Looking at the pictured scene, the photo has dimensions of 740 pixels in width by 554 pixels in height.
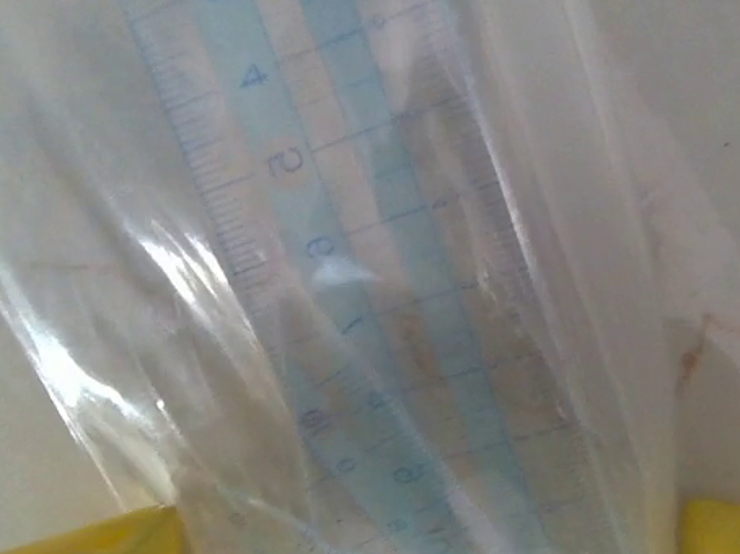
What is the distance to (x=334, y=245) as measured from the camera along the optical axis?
0.266 ft

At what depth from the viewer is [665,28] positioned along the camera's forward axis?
77 millimetres

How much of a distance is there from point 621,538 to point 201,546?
2.36 inches

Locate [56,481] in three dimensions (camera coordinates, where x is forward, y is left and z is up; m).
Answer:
(0.096, 0.046, -0.030)

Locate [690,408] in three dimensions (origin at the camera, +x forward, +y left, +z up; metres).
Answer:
(0.085, -0.044, -0.018)

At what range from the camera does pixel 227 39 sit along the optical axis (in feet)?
0.269

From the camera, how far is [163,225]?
0.270ft

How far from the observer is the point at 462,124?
0.081 metres

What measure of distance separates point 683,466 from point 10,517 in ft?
0.324

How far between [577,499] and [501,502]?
0.41 inches

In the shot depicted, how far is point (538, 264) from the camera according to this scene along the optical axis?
0.260ft

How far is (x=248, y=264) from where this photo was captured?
8.2 cm

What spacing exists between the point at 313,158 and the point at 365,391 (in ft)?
0.101

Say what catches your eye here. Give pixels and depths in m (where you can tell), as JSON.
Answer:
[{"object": "blue ruler", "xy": [377, 313], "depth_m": 0.082}, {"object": "clear plastic sleeve", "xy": [556, 233]}]

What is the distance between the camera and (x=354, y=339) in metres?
0.083
